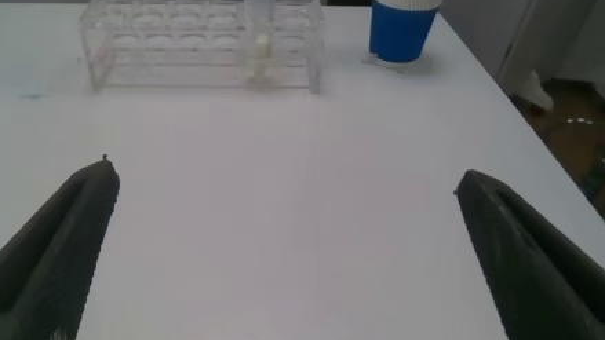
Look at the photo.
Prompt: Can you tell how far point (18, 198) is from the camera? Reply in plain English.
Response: The depth at point (18, 198) is 32.6 cm.

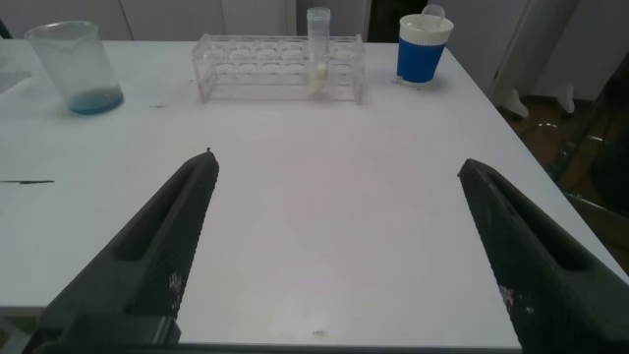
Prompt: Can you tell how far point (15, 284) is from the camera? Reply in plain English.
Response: The depth at point (15, 284) is 26.3 cm.

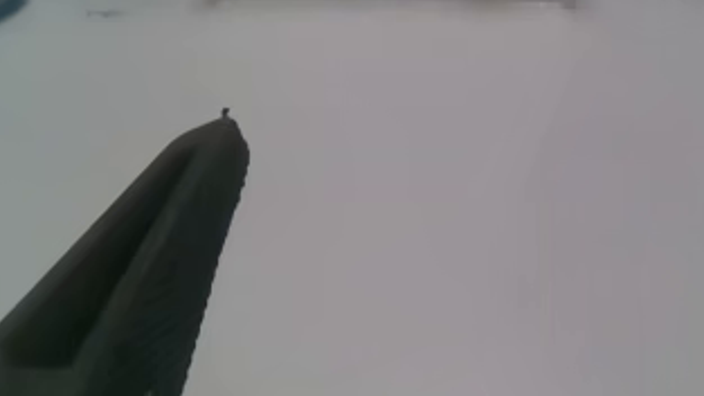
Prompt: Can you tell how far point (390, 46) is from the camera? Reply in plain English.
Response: The depth at point (390, 46) is 43.5 cm.

